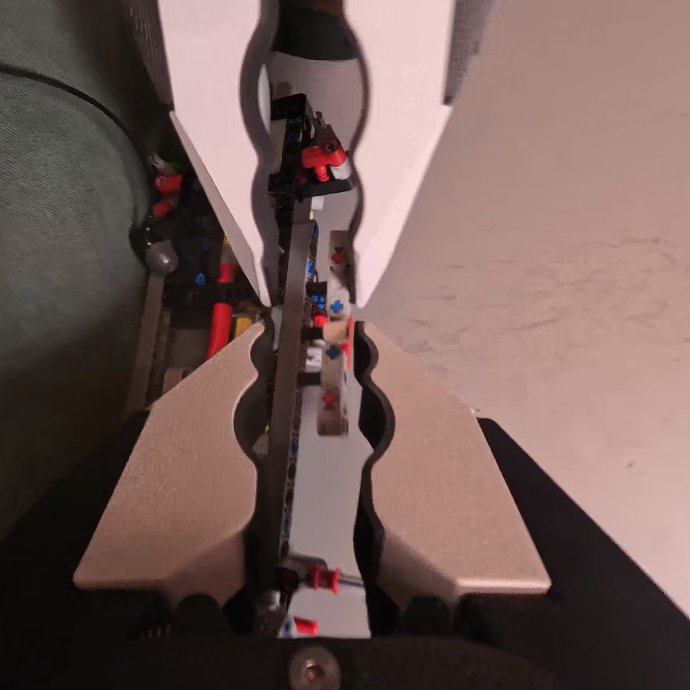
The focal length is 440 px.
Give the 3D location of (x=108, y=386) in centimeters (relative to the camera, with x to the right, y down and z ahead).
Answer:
(-8.6, 1.5, 15.3)

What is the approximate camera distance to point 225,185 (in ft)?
0.416

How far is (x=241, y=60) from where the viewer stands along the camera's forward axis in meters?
0.112

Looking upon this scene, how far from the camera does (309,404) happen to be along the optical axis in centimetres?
18.6

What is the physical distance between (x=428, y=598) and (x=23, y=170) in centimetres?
15.0

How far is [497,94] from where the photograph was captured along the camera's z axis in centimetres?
22.5

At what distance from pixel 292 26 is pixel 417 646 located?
0.877ft

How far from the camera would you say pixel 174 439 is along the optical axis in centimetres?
8.4

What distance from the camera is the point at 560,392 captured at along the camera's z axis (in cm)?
18.7

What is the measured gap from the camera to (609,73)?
0.714ft

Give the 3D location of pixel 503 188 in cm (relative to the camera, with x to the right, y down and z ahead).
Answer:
(7.2, -7.1, 21.3)

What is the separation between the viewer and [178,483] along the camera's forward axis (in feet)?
0.246

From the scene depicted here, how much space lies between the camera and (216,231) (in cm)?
17.9

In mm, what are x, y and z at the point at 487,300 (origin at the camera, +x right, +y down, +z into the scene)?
(62, -19, 202)
